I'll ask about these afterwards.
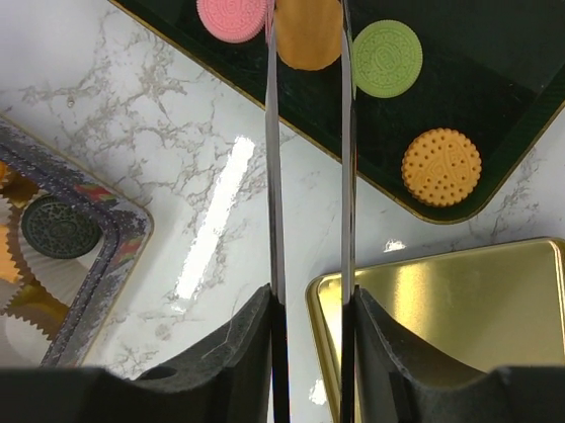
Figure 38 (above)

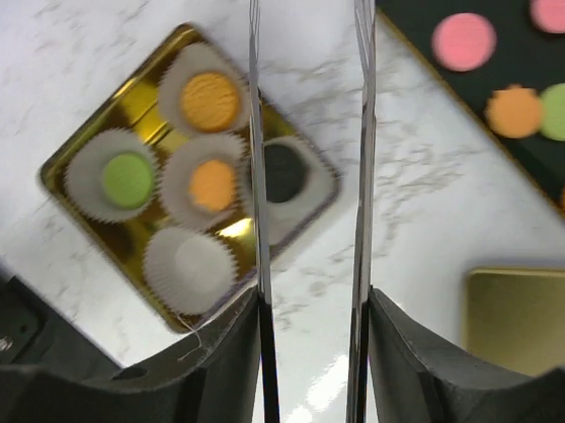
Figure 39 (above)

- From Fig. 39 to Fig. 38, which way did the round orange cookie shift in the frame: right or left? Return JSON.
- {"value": "right"}
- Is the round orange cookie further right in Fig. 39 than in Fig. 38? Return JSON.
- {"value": "no"}
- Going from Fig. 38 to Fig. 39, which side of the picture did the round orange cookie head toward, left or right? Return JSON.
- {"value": "left"}
